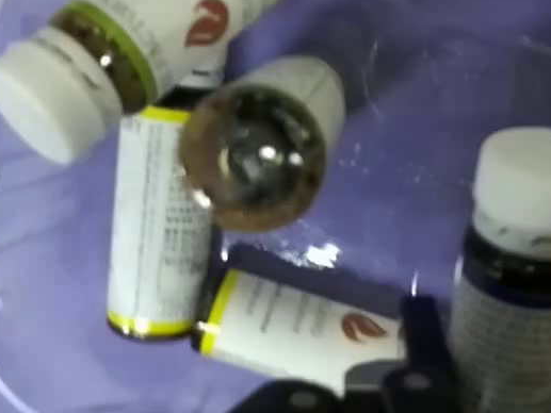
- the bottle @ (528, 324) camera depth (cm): 12.3
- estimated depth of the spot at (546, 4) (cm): 18.8
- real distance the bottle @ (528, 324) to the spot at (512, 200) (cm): 2.1
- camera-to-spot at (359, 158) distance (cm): 20.3
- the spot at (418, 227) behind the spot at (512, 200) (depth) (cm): 8.6
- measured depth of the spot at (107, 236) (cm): 21.9
